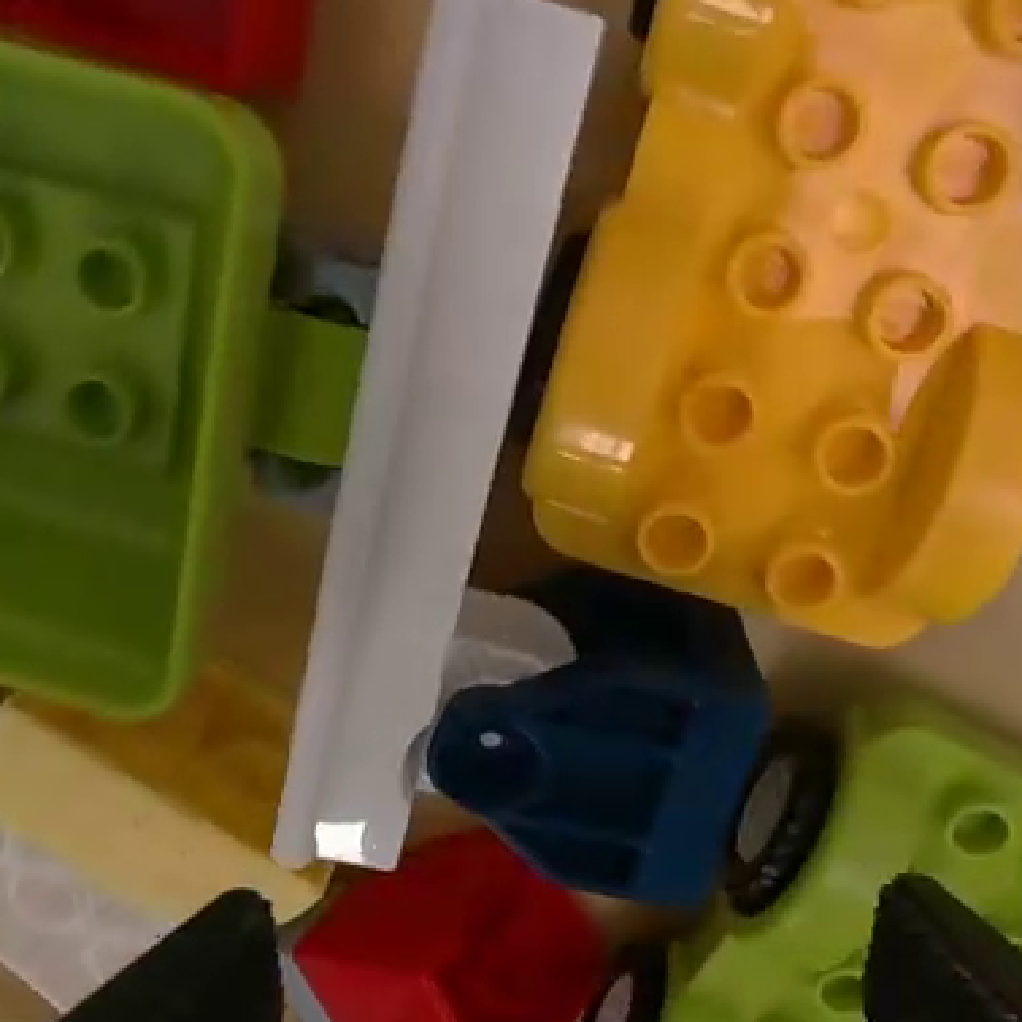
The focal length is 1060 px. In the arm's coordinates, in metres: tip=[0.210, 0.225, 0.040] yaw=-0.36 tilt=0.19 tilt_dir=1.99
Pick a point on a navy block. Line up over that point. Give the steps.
Navy block: at (617, 750)
Where the gripper would land: (615, 748)
Gap right in the image ≈ 0.001 m
Gap up in the image ≈ -0.001 m
Image right, in the arm's axes = (cos(yaw), sin(yaw)) = (cos(-0.36), sin(-0.36)) = (0.936, -0.352)
Image up, in the arm's axes = (-sin(yaw), cos(yaw)) = (0.352, 0.936)
Move = gap right × image right + gap up × image up = 0.001 × (0.936, -0.352) + (-0.001) × (0.352, 0.936) = (0.001, -0.001) m
New position = tip + move = (0.210, 0.225) + (0.001, -0.001) = (0.211, 0.224) m
Distance to move = √(0.001² + (-0.001)²) = 0.001 m
Lined up before the move (within 0.02 m)? 0.001 < 0.02, so yes
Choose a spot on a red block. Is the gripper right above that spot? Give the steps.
Red block: at (458, 977)
Where the gripper would land: (615, 748)
Gap right in the image ≈ -0.024 m
Gap up in the image ≈ -0.046 m
Image right, in the arm's axes = (cos(yaw), sin(yaw)) = (cos(-0.36), sin(-0.36)) = (0.936, -0.352)
Image up, in the arm's axes = (-sin(yaw), cos(yaw)) = (0.352, 0.936)
Move = gap right × image right + gap up × image up = -0.024 × (0.936, -0.352) + (-0.046) × (0.352, 0.936) = (-0.039, -0.035) m
New position = tip + move = (0.210, 0.225) + (-0.039, -0.035) = (0.171, 0.190) m
Distance to move = √((-0.039)² + (-0.035)²) = 0.052 m
Lined up (within 0.02 m)? 0.052 ≥ 0.02, so no
